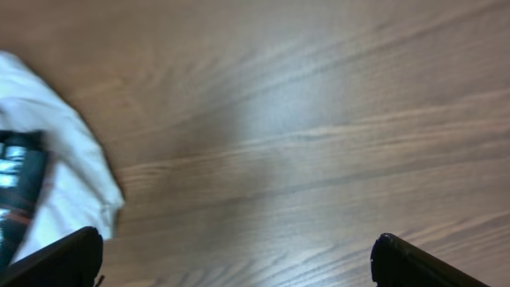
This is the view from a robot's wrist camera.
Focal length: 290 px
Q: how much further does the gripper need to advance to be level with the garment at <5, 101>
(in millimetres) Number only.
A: 254
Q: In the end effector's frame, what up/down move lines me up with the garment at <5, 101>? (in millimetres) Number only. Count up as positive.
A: -33
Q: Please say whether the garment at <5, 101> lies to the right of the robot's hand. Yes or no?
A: no
